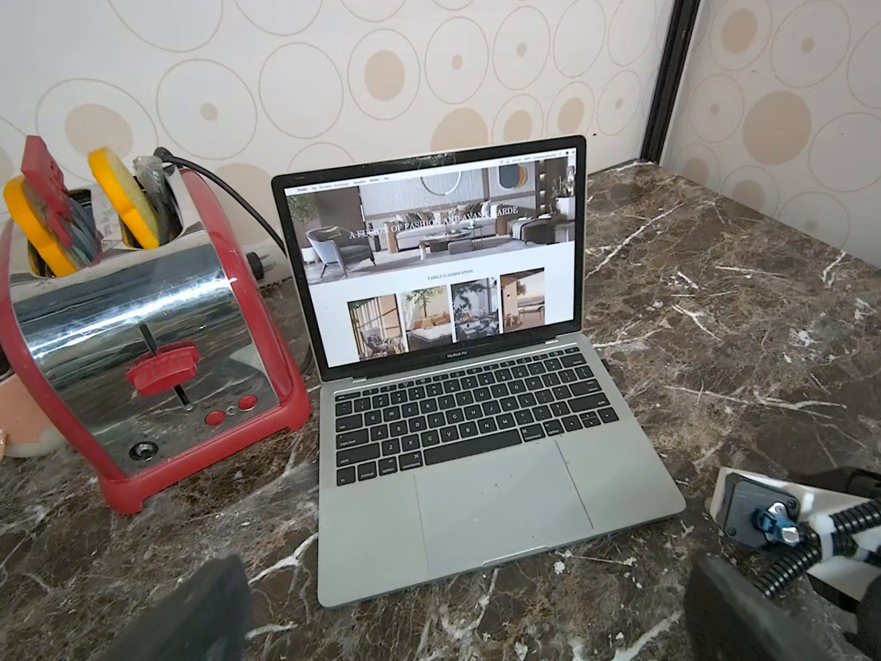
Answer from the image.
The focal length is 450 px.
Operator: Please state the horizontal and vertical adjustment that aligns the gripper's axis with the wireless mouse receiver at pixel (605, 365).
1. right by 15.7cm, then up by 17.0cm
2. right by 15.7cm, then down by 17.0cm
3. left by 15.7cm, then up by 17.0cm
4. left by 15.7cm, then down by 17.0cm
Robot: 2
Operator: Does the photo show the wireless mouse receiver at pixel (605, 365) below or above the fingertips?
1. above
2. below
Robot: 1
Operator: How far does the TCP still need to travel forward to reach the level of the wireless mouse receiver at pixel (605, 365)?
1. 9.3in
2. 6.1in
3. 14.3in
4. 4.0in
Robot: 3
